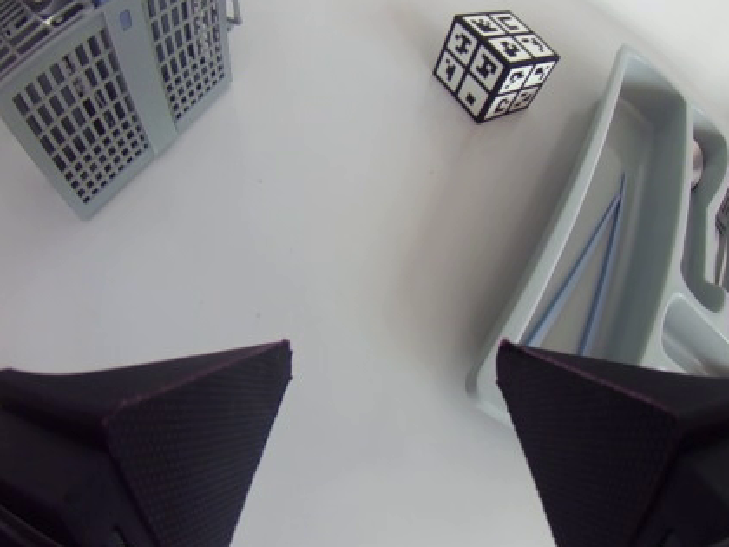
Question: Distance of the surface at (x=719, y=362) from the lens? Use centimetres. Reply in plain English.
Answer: The depth is 19.4 cm.

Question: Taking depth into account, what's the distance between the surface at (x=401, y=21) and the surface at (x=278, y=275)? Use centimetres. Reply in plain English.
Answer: I'd say 26.2 cm.

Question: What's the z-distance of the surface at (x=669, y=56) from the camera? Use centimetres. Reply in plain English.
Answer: It's 42.3 cm away.

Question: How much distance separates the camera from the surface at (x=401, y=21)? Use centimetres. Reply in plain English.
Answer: Roughly 30.7 cm from the viewpoint.

